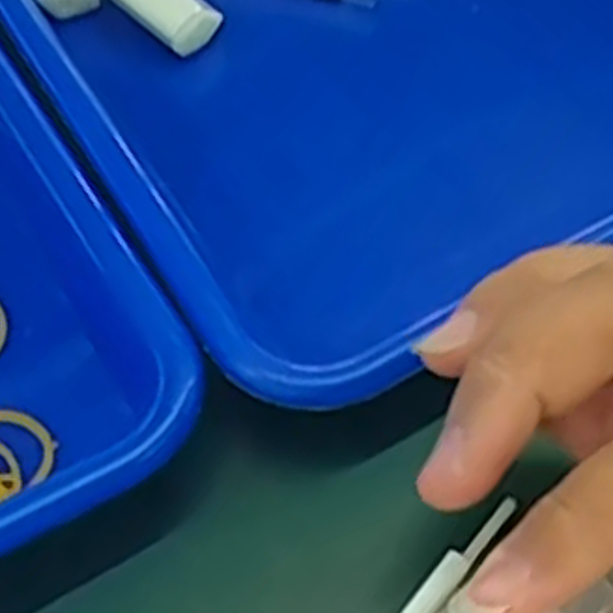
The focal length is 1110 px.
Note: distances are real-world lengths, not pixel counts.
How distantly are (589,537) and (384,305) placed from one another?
0.15 meters

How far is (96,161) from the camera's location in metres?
0.32

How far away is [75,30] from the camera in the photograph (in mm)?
386

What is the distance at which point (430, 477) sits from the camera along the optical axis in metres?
0.20

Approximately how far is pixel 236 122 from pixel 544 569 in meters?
0.22

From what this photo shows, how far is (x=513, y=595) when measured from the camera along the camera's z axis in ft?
0.61

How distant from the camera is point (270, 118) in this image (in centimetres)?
37.3

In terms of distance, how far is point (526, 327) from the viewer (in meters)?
0.20

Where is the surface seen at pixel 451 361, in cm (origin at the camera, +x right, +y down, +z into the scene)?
(2.9, 1.1, 22.1)

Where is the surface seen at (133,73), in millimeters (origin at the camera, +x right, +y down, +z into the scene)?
(-56, -77, 375)

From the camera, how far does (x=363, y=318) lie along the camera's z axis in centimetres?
32.0

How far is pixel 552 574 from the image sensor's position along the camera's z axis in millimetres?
185

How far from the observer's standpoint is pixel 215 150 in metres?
0.36

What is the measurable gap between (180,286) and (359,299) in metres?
0.06

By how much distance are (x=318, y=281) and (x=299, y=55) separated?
0.10 meters

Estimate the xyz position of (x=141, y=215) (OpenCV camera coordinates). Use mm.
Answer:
(-45, -25, 314)
